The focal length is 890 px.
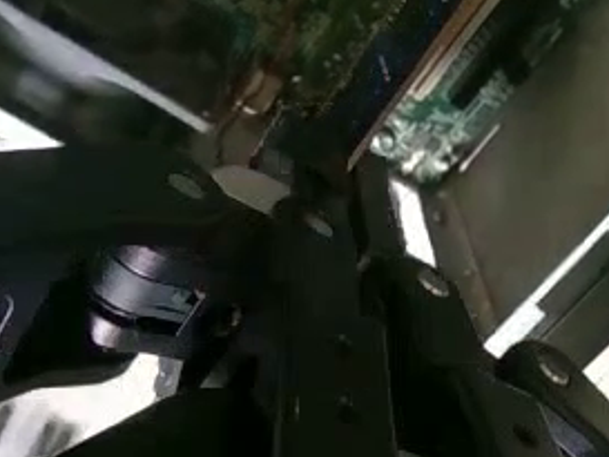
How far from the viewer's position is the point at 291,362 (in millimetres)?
86

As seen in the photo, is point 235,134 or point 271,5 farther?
point 271,5

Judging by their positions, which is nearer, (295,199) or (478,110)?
(295,199)

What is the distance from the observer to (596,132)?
1.045 feet

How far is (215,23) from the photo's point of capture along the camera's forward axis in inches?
12.22

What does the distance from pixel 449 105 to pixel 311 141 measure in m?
0.247

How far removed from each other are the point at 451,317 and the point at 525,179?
0.241 metres

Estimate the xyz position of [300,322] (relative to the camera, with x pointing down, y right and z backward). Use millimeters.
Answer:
(10, 0, -93)

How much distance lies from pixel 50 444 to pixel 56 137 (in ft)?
1.024

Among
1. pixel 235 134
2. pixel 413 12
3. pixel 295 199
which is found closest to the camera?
pixel 295 199

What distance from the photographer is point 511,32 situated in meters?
0.367

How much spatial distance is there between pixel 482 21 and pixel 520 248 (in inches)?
3.91

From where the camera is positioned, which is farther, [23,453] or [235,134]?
[23,453]

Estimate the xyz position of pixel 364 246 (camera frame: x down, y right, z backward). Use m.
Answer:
(0.003, 0.009, -0.132)

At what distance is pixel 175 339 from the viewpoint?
111 mm

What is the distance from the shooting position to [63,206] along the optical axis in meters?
0.094

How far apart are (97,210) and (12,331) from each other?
1.6 centimetres

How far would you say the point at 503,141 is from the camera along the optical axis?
1.245ft

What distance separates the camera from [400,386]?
0.107 m

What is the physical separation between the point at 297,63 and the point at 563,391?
0.283 m

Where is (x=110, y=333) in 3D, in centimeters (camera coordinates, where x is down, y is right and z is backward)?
(1.3, -2.3, -10.7)

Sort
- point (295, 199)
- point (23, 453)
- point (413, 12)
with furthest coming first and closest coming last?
point (23, 453) > point (413, 12) > point (295, 199)

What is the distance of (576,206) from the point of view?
308 millimetres
